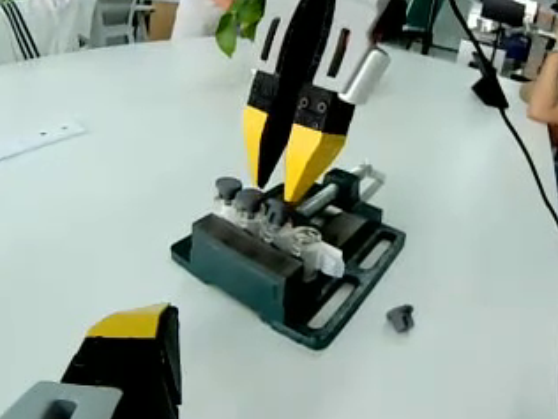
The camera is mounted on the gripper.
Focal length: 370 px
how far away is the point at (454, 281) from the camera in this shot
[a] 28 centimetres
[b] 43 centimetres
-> [a] 28 centimetres
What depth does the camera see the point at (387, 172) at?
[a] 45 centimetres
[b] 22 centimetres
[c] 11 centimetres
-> [a] 45 centimetres
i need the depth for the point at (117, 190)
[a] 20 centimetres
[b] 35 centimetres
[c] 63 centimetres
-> [b] 35 centimetres
